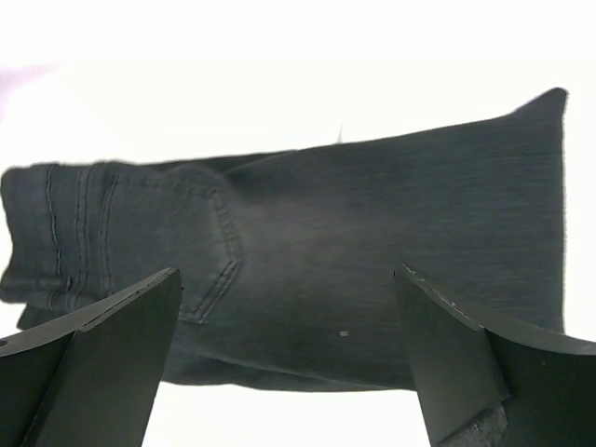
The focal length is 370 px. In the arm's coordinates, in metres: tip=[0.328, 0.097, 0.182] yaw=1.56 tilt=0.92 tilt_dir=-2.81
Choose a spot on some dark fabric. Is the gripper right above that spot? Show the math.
Dark fabric: at (286, 242)
Spot straight below the gripper: (357, 249)
Offset right in the picture ~ -0.052 m
Offset up in the picture ~ 0.003 m
Picture right, in the arm's axes = (cos(yaw), sin(yaw)) = (cos(1.56), sin(1.56)) = (0.011, 1.000)
Picture up, in the arm's axes = (-sin(yaw), cos(yaw)) = (-1.000, 0.011)
Move = offset right * picture right + offset up * picture up = -0.052 * (0.011, 1.000) + 0.003 * (-1.000, 0.011) = (-0.004, -0.052) m
New position = tip + move = (0.328, 0.097) + (-0.004, -0.052) = (0.324, 0.045) m
Length of the move = sqrt((-0.004)**2 + (-0.052)**2) = 0.052 m
Lined up (within 0.02 m)? 0.052 >= 0.02, so no
